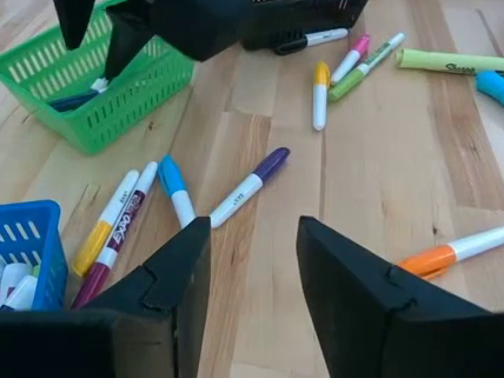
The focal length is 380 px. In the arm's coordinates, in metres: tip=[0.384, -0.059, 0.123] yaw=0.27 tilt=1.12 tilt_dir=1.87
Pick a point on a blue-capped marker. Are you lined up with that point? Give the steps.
Blue-capped marker: at (173, 184)
Going straight down, the gripper lands at: (257, 375)
Gap right in the image: about -0.053 m
Gap up in the image: about 0.123 m
Image right, in the arm's axes = (cos(yaw), sin(yaw)) = (cos(0.27), sin(0.27)) = (0.964, 0.267)
Image up, in the arm's axes = (-sin(yaw), cos(yaw)) = (-0.267, 0.964)
Move = gap right * image right + gap up * image up = -0.053 * (0.964, 0.267) + 0.123 * (-0.267, 0.964) = (-0.084, 0.104) m
Goal = tip + move = (0.384, -0.059) + (-0.084, 0.104) = (0.300, 0.045) m
Distance to move = sqrt((-0.084)^2 + 0.104^2) = 0.134 m
Lined up (within 0.02 m)? 0.134 >= 0.02, so no
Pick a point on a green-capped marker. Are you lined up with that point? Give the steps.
Green-capped marker: at (349, 83)
Going straight down, the gripper lands at: (257, 375)
Gap right in the image: about 0.097 m
Gap up in the image: about 0.236 m
Image right, in the arm's axes = (cos(yaw), sin(yaw)) = (cos(0.27), sin(0.27)) = (0.964, 0.267)
Image up, in the arm's axes = (-sin(yaw), cos(yaw)) = (-0.267, 0.964)
Move = gap right * image right + gap up * image up = 0.097 * (0.964, 0.267) + 0.236 * (-0.267, 0.964) = (0.030, 0.253) m
Goal = tip + move = (0.384, -0.059) + (0.030, 0.253) = (0.414, 0.194) m
Distance to move = sqrt(0.030^2 + 0.253^2) = 0.255 m
Lined up (within 0.02 m)? 0.255 >= 0.02, so no
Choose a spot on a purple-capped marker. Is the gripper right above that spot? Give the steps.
Purple-capped marker: at (270, 165)
Going straight down, the gripper lands at: (257, 375)
Gap right in the image: about 0.018 m
Gap up in the image: about 0.138 m
Image right, in the arm's axes = (cos(yaw), sin(yaw)) = (cos(0.27), sin(0.27)) = (0.964, 0.267)
Image up, in the arm's axes = (-sin(yaw), cos(yaw)) = (-0.267, 0.964)
Move = gap right * image right + gap up * image up = 0.018 * (0.964, 0.267) + 0.138 * (-0.267, 0.964) = (-0.019, 0.138) m
Goal = tip + move = (0.384, -0.059) + (-0.019, 0.138) = (0.365, 0.079) m
Distance to move = sqrt((-0.019)^2 + 0.138^2) = 0.139 m
Lined up (within 0.02 m)? 0.139 >= 0.02, so no
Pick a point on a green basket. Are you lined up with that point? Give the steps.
Green basket: at (45, 72)
Going straight down, the gripper lands at: (257, 375)
Gap right in the image: about -0.176 m
Gap up in the image: about 0.238 m
Image right, in the arm's axes = (cos(yaw), sin(yaw)) = (cos(0.27), sin(0.27)) = (0.964, 0.267)
Image up, in the arm's axes = (-sin(yaw), cos(yaw)) = (-0.267, 0.964)
Move = gap right * image right + gap up * image up = -0.176 * (0.964, 0.267) + 0.238 * (-0.267, 0.964) = (-0.233, 0.182) m
Goal = tip + move = (0.384, -0.059) + (-0.233, 0.182) = (0.151, 0.123) m
Distance to move = sqrt((-0.233)^2 + 0.182^2) = 0.296 m
Lined up (within 0.02 m)? 0.296 >= 0.02, so no
